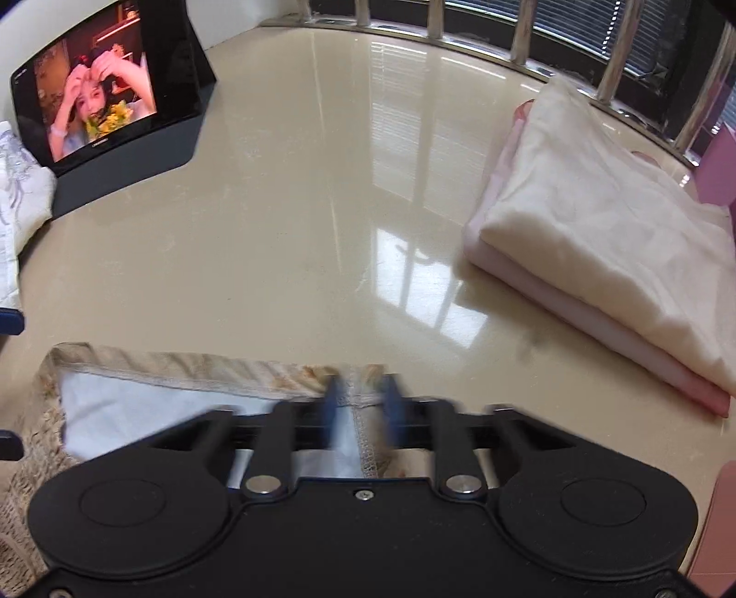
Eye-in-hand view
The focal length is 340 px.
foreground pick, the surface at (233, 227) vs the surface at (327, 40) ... The surface at (233, 227)
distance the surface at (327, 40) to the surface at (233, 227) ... 35cm
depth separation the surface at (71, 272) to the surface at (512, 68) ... 13cm
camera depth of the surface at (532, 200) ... 15cm
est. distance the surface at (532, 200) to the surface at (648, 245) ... 9cm
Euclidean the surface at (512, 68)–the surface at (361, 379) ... 42cm
